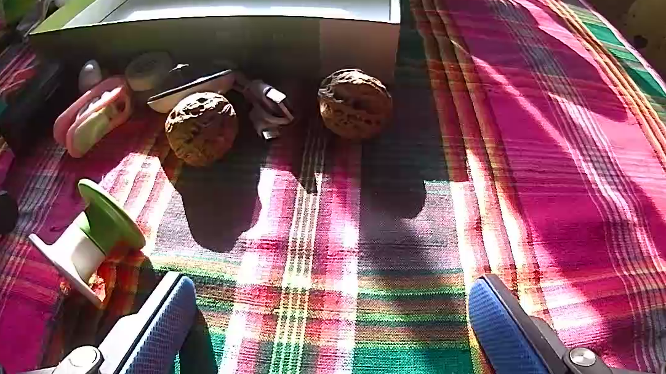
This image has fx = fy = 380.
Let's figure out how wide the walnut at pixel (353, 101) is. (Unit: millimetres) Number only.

32

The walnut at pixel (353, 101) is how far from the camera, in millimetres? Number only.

150

